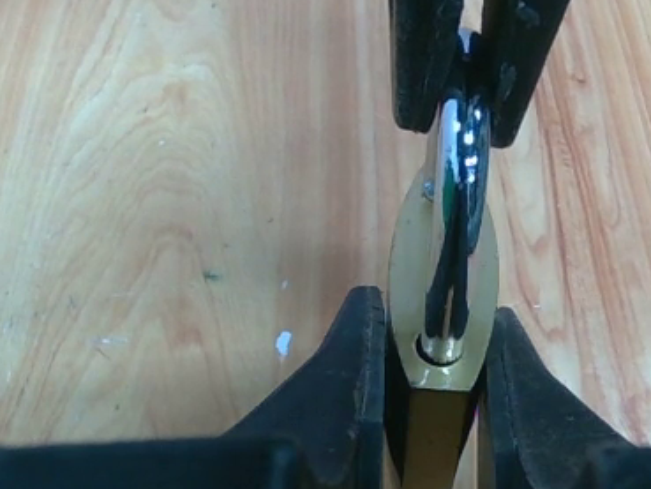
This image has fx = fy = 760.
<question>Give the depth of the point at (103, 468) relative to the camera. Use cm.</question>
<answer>3.6 cm</answer>
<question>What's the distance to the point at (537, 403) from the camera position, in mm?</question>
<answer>92 mm</answer>
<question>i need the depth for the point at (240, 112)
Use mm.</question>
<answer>219 mm</answer>
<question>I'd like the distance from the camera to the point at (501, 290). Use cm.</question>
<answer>18.2 cm</answer>
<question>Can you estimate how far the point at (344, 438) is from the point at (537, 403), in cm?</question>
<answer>2.9 cm</answer>
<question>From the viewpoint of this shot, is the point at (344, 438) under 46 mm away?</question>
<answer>Nope</answer>
